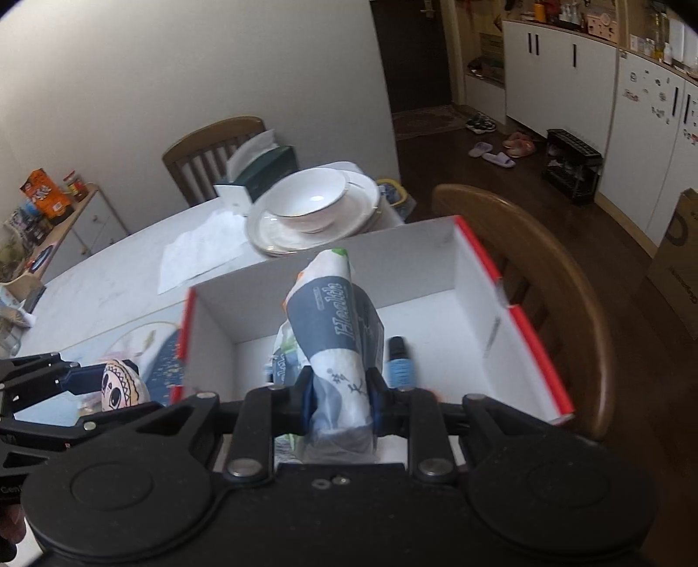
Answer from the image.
Pixel [516, 160] and pixel [147, 308]: which of them is farther from the lens?
A: pixel [516, 160] B: pixel [147, 308]
=> A
How far does pixel [460, 156] sit from pixel [147, 308]?
A: 0.8ft B: 3.4ft C: 7.1ft D: 1.6ft
=> C
From where the camera stands, is pixel [554, 115] or pixel [287, 504] closer?
A: pixel [287, 504] B: pixel [554, 115]
=> A
which is deeper pixel [440, 126] or pixel [340, 324]
A: pixel [440, 126] B: pixel [340, 324]
=> A
Has pixel [460, 156] got more than 3.1ft of space between it and the camera?
A: Yes B: No
=> A
